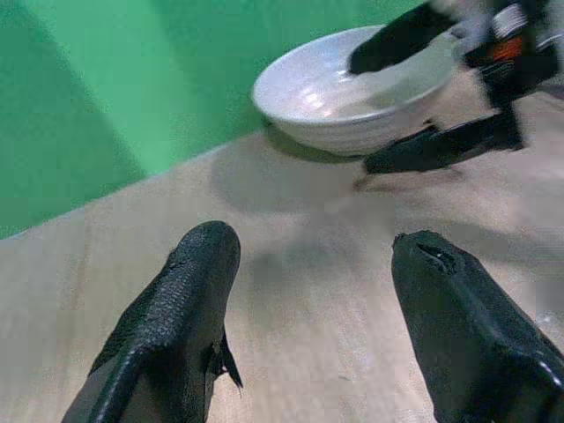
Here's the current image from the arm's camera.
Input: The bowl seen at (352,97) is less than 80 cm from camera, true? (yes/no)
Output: yes
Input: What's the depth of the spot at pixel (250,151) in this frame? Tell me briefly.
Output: Looks like 36.3 cm.
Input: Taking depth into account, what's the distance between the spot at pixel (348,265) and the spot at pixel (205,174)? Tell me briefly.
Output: The distance is about 18.6 cm.
